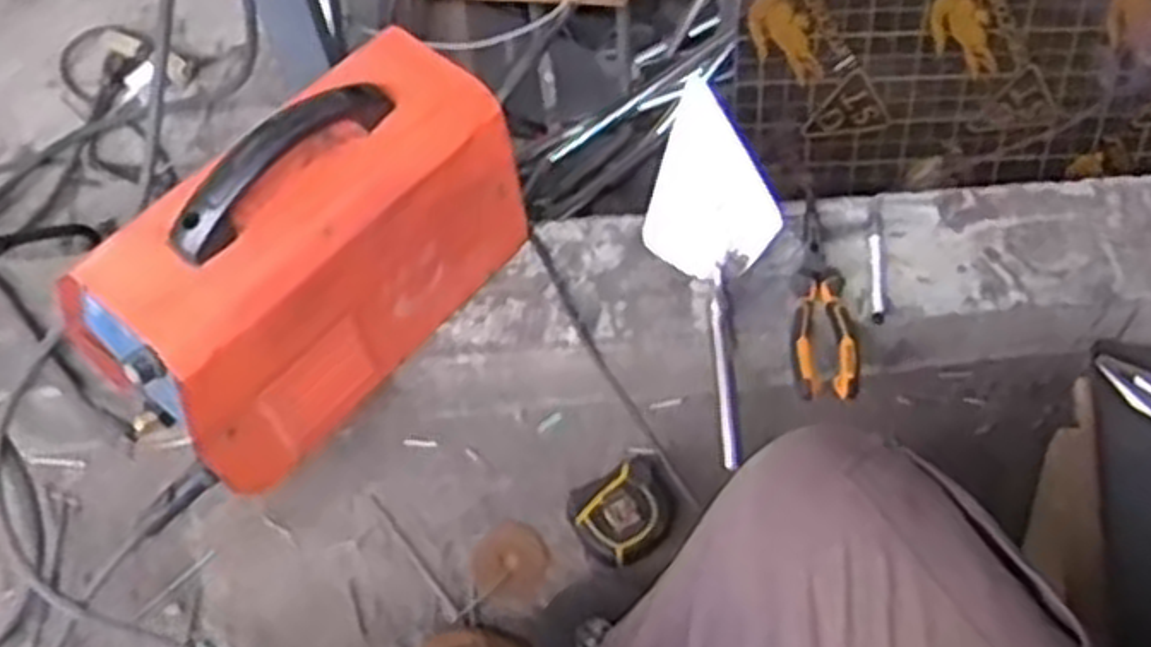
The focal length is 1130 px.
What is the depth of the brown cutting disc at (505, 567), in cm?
97.9
